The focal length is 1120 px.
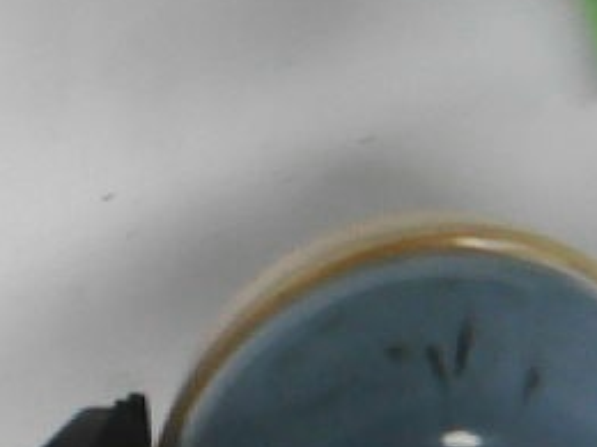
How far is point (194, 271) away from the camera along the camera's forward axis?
211 mm

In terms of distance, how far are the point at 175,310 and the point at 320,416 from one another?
12.1 cm

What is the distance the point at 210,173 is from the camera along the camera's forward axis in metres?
0.209

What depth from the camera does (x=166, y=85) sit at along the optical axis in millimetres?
208

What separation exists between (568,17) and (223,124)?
0.218 feet

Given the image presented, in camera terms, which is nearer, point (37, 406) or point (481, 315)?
point (481, 315)

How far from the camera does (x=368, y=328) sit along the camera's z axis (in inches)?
3.76

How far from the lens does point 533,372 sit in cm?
9.2

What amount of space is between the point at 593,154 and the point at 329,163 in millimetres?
50

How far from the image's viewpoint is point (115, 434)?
0.112m

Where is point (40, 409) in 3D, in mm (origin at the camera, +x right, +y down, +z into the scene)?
(-46, 34, 214)

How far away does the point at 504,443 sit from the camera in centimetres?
9.0

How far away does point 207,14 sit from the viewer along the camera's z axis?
20.6 cm

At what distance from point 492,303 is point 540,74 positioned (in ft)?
0.391

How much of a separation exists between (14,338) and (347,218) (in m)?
0.064

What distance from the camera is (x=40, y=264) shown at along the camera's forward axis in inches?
8.31

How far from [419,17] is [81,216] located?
0.071m

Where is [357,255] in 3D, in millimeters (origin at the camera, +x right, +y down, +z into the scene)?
(5, 3, 104)

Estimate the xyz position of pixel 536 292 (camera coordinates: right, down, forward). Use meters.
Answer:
(0.021, 0.006, 0.097)
